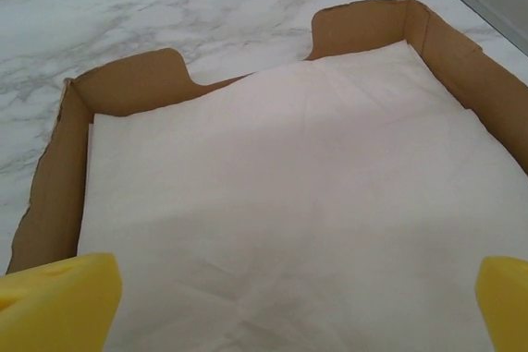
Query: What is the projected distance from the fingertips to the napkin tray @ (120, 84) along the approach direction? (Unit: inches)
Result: 5.0 inches.
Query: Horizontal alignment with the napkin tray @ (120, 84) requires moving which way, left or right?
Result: Left.
